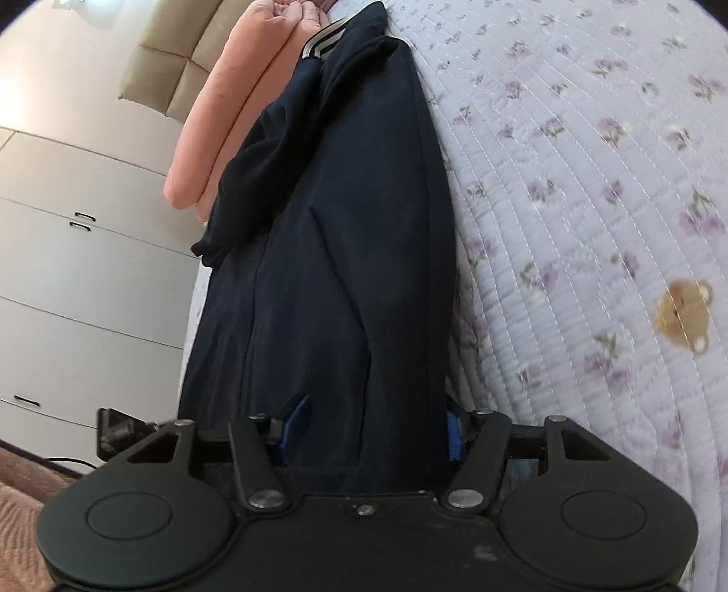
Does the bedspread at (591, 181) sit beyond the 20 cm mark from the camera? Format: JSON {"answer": false}
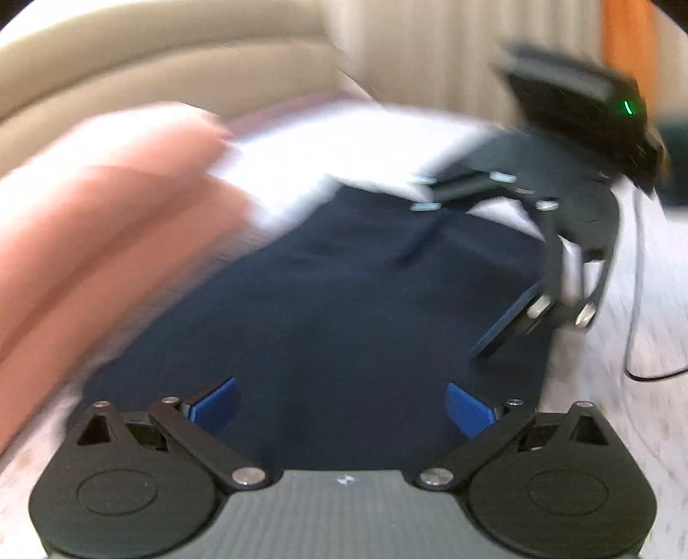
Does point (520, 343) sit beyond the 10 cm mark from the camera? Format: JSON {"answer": true}
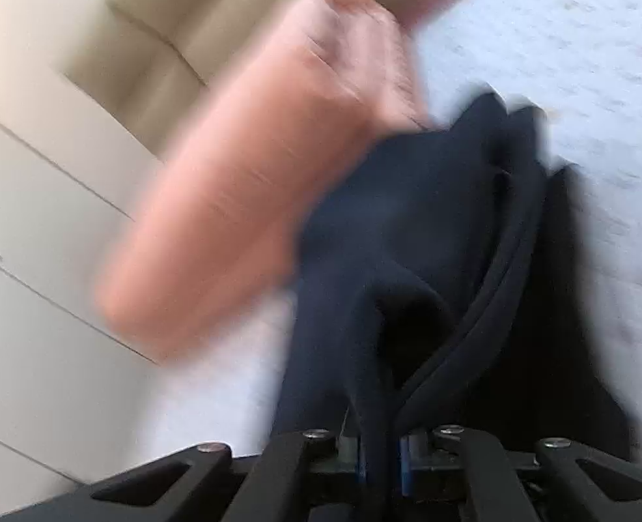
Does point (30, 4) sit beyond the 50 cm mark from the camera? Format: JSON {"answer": true}
